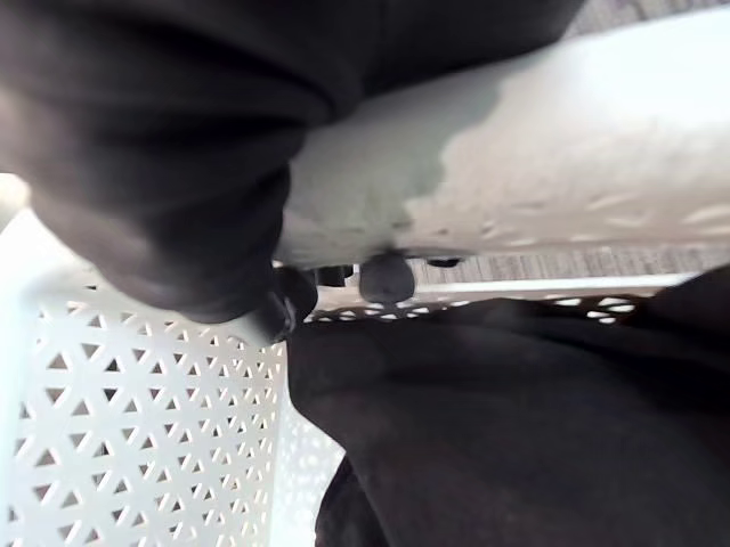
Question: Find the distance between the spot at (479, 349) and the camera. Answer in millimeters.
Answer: 141

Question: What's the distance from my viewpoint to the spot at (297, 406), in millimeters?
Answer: 170

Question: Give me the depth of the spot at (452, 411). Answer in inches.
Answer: 5.2

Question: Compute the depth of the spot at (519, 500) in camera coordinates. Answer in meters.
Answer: 0.106

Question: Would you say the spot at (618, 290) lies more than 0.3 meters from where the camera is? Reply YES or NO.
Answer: NO

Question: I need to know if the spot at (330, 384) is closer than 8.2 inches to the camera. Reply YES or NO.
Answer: YES

